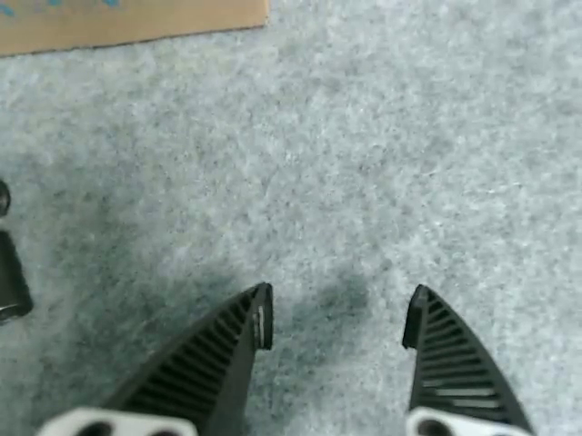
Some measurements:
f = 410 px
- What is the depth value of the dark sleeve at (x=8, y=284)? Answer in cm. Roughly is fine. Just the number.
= 15
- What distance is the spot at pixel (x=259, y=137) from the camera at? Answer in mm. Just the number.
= 170
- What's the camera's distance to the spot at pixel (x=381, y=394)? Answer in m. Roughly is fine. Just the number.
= 0.14
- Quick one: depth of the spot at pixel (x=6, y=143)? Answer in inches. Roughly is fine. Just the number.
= 7
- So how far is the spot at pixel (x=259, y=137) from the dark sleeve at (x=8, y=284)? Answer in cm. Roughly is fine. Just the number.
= 11
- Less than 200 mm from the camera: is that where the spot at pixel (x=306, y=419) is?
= yes
